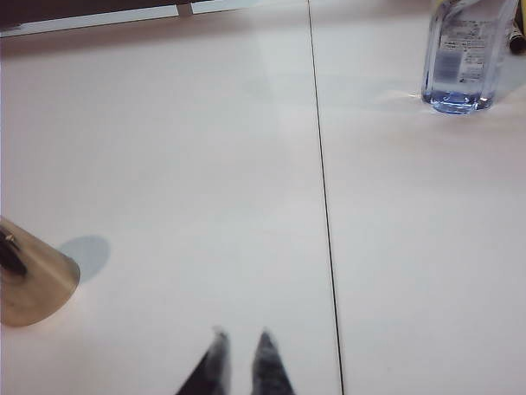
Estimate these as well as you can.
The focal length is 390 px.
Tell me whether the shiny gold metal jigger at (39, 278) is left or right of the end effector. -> Left
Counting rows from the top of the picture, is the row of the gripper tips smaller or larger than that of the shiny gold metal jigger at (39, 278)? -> Larger
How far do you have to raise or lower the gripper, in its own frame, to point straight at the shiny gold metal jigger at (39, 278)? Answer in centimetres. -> Down 8.7 centimetres
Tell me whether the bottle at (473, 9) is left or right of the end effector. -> Right
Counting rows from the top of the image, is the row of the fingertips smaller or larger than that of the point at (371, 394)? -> Smaller
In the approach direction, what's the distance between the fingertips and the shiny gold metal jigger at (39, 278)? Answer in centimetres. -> 10.6 centimetres
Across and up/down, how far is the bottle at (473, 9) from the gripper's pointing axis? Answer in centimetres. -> Right 14.7 centimetres, up 3.9 centimetres
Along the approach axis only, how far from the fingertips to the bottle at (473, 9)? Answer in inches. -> 10.3 inches
